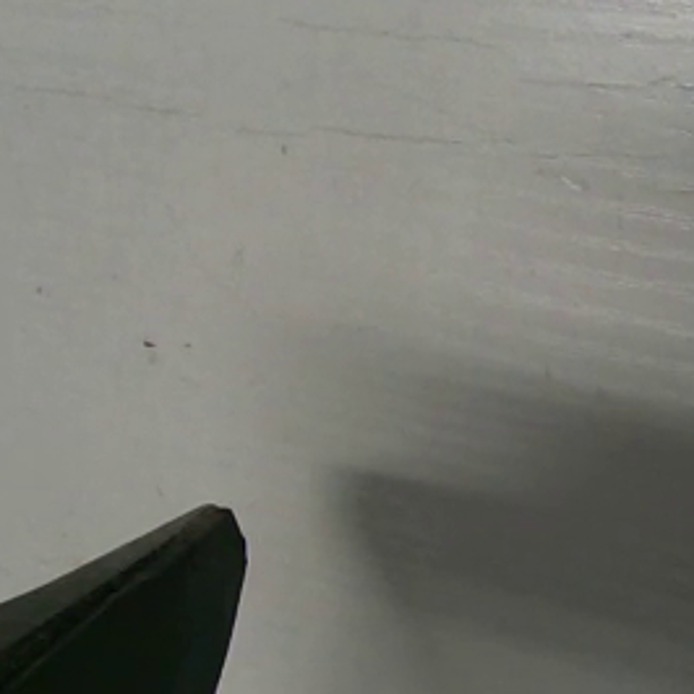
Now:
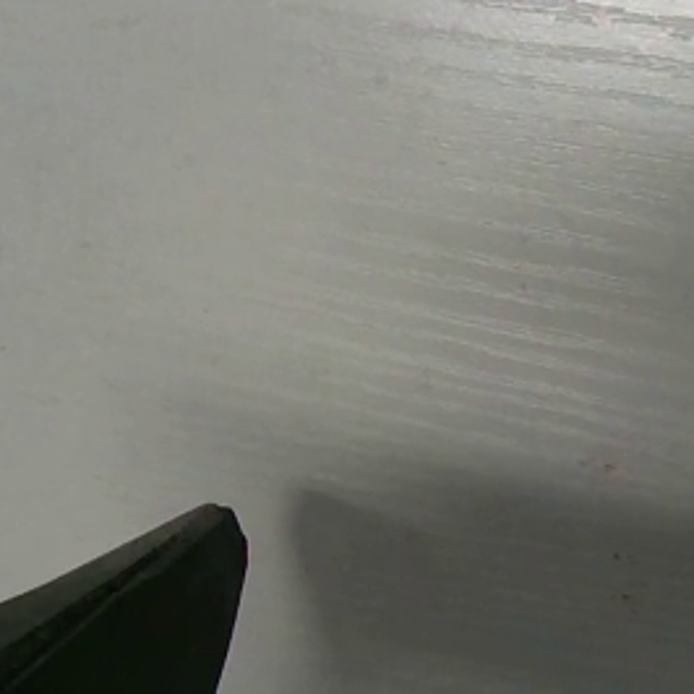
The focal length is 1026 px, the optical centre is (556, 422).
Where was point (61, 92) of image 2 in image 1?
[306, 383]
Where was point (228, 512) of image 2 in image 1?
on the gripper
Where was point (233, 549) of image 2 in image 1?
on the gripper
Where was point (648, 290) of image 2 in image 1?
out of view
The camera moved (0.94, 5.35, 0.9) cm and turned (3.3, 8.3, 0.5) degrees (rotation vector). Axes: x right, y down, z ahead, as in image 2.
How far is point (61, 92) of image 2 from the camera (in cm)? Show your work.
Same point in image 1: (306, 383)
Lens distortion: small
With the camera's turn undone = (306, 383) rotated by (-3.3, -8.3, -0.5) degrees = (142, 445)
Shift in y = 445 - 92 = 353 px
Pixels from centre = 445 - 422 = 23 px
Depth = (focal length × move down - pixels from centre × move ahead) / shift = (1026 × 5.35 - 23 × 0.9) / 353 = (5489.1 - 20.7) / 353 = 5468.4 / 353 = 15.5 cm
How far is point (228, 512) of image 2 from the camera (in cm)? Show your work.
Same point in image 1: it moves with the camera, so can't triangulate
Estimated depth ≈ 14.4 cm
